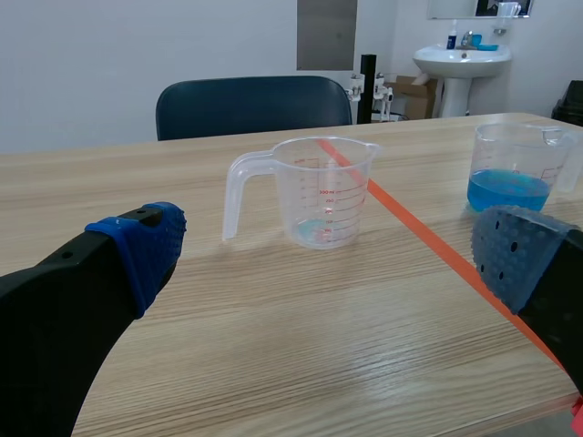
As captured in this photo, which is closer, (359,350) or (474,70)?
(359,350)

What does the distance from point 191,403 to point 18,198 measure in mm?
393

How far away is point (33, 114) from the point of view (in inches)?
54.89

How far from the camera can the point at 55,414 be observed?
0.067 metres

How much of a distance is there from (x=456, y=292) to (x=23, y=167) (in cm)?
60.5

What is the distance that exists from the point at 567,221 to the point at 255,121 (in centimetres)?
61.3

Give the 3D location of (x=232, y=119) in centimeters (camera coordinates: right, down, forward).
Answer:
(-13.6, -23.3, 79.0)

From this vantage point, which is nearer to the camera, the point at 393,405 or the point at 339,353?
the point at 393,405

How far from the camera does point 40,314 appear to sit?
63mm

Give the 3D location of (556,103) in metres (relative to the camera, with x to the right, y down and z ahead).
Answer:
(1.708, -0.795, 2.313)

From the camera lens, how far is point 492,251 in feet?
0.325

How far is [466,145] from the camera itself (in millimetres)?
612

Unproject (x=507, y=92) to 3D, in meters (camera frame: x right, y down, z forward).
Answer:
(1.432, -0.891, 2.379)

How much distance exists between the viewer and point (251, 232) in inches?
14.36

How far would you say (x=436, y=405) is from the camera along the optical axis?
20.0 centimetres

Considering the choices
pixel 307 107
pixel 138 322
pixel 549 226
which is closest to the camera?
pixel 549 226

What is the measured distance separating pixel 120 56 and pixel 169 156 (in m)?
1.137

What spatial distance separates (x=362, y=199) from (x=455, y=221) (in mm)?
126

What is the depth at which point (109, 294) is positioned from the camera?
8.1cm

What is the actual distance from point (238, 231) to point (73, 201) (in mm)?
223

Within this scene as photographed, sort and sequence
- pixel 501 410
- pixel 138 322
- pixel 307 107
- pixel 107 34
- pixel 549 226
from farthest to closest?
pixel 107 34 > pixel 307 107 > pixel 138 322 > pixel 501 410 > pixel 549 226

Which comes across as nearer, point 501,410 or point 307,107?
point 501,410

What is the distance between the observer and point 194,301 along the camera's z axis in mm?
276
